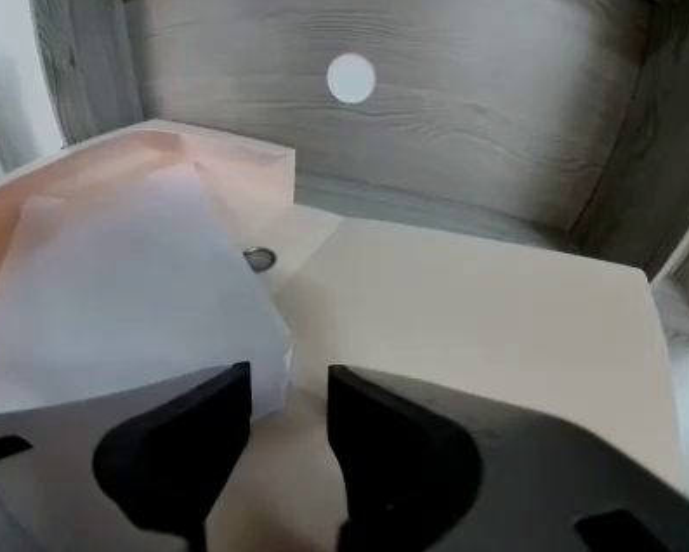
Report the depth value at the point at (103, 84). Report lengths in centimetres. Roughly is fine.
About 19 centimetres from the camera.
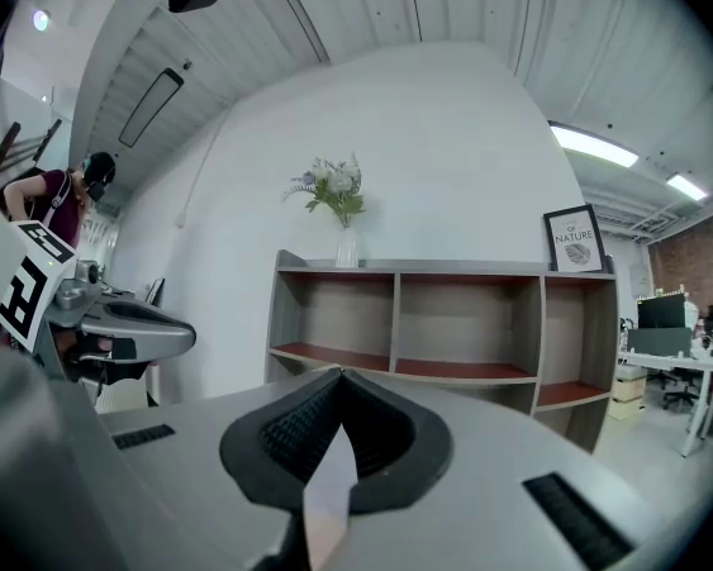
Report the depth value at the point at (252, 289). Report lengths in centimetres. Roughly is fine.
About 50 centimetres from the camera.
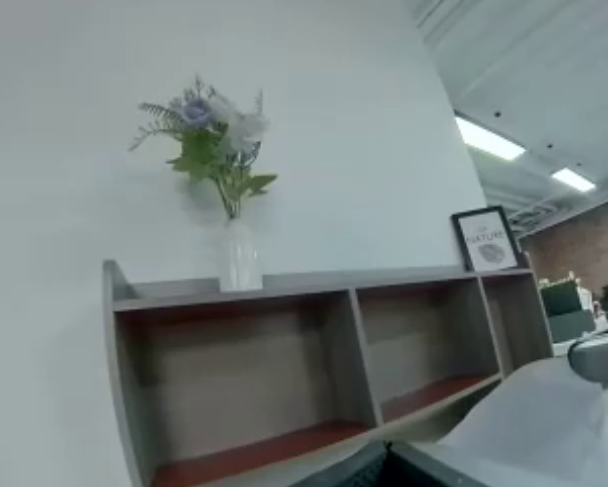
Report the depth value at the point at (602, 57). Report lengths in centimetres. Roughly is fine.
About 101 centimetres from the camera.
